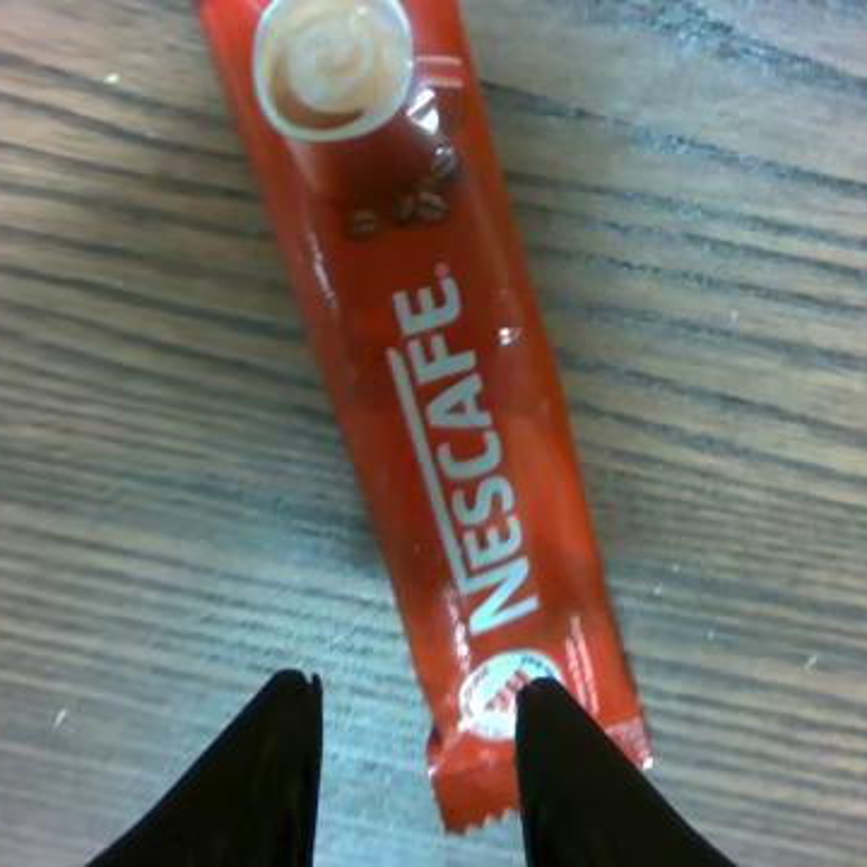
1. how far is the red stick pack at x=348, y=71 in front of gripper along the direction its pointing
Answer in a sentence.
Ignoring sideways offset, the red stick pack at x=348, y=71 is ahead of the fingertips along the gripper's axis by 2.1 centimetres.
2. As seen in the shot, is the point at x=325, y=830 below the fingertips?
Yes.
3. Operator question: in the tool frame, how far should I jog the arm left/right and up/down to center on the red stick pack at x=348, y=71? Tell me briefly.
Shift 0.8 centimetres left and 7.1 centimetres up.
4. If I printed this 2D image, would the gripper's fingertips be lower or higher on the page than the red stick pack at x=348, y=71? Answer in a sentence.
The gripper's fingertips are lower in the 2D image.
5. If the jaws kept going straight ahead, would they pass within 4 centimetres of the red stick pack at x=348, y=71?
no
